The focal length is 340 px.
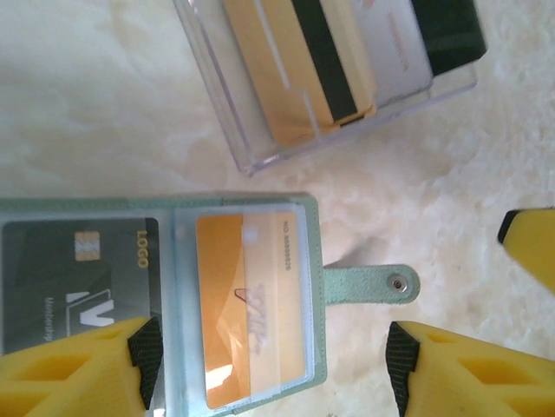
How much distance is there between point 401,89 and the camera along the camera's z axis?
16.2 centimetres

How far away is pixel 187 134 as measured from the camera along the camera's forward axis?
0.165 meters

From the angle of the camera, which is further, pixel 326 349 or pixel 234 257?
pixel 326 349

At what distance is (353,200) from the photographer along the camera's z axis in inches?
8.45

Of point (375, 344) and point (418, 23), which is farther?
point (375, 344)

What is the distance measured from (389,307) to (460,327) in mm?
81

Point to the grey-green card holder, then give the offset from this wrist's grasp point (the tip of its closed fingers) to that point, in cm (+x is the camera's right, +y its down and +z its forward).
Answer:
(316, 287), offset (2.4, 0.8, 9.5)

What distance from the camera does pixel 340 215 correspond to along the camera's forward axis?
0.209 m

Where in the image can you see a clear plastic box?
[329,70]

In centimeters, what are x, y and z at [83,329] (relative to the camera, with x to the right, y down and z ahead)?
(-7.2, 4.5, 12.9)

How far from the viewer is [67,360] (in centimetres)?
7.0

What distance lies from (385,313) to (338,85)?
5.80 inches

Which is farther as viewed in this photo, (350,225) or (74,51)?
(350,225)

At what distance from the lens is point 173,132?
16.2 centimetres

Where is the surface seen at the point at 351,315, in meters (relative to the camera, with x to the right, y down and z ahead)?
(0.049, 0.063, 0.207)

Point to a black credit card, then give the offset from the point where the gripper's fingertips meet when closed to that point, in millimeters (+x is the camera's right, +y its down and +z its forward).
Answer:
(79, 278), offset (-74, -9, 36)

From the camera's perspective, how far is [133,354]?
0.077 metres

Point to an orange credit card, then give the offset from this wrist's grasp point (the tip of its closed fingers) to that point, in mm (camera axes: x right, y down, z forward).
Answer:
(252, 304), offset (-10, 10, 69)

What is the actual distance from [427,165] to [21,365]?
10.22 inches

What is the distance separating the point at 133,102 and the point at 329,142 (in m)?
0.113

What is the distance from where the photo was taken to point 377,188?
226mm
